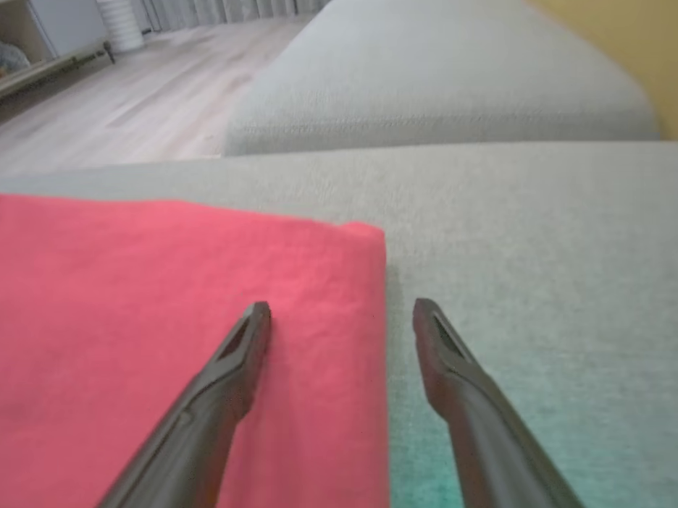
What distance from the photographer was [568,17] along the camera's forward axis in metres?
0.72

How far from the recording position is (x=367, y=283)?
129mm

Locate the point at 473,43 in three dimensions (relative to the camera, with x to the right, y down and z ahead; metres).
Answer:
(0.190, -0.299, 0.524)

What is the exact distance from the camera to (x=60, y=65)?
2.47 metres

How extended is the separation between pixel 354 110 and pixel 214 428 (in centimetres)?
43.2

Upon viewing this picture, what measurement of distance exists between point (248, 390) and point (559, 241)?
0.533ft

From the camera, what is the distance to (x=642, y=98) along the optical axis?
41.9 centimetres

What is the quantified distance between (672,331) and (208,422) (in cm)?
16.5

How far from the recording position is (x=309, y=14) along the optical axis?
307.4cm

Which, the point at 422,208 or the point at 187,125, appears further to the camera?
the point at 187,125

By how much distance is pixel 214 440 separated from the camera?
0.223 feet

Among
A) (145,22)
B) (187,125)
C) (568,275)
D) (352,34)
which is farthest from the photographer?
(145,22)

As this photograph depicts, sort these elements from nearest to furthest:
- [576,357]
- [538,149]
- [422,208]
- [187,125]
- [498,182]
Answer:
[576,357]
[422,208]
[498,182]
[538,149]
[187,125]

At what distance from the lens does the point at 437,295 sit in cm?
15.2

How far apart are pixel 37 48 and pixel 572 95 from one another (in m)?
2.79

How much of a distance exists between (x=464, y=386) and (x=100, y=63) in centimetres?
335.6

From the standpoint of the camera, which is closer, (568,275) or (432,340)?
(432,340)

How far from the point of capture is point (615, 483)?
95 mm

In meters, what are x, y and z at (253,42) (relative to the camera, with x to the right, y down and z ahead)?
(-0.567, -1.407, 2.459)

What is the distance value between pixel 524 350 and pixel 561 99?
1.298 ft

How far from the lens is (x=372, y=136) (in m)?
0.44

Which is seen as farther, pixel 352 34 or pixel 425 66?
pixel 352 34

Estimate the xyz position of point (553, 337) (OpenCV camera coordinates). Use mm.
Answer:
(81, 32, 132)
